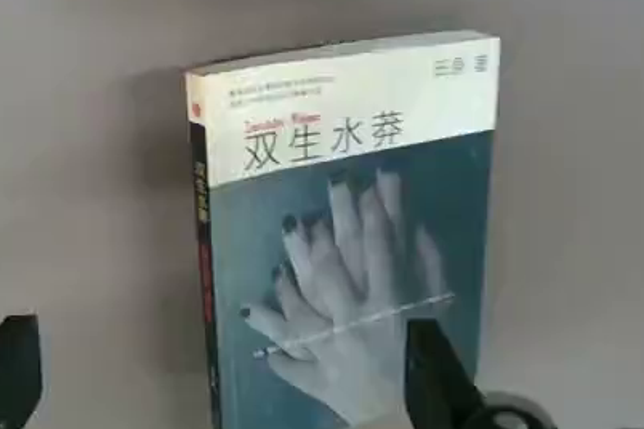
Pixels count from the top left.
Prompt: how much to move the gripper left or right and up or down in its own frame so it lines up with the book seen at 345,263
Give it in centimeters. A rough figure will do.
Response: 5 right, 4 down

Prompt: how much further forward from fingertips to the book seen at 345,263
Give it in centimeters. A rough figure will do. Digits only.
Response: 16

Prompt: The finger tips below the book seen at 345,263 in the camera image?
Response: yes

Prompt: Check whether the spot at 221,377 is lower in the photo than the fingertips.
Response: yes

